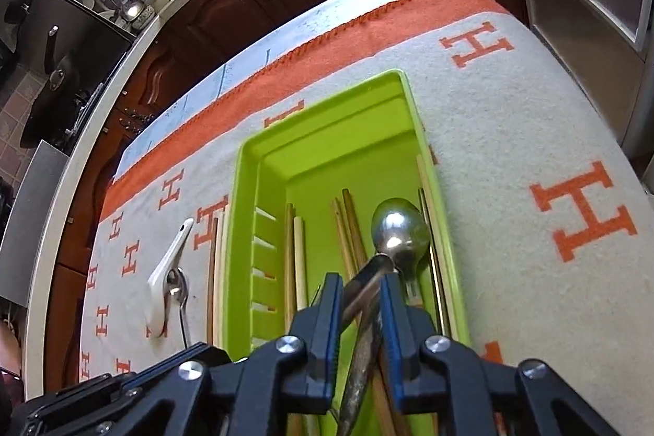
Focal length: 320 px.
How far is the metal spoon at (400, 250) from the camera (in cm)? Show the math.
True size ≈ 2.5 cm
Endpoints: (376, 250), (425, 252)
Size in pixels = √((425 − 376)² + (252 − 250)²) = 49 px
Distance = focal length × true size ÷ size in pixels = 320 × 2.5 ÷ 49 = 16.3 cm
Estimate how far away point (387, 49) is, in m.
0.255
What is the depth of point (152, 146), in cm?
44.5
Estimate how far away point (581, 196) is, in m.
0.136
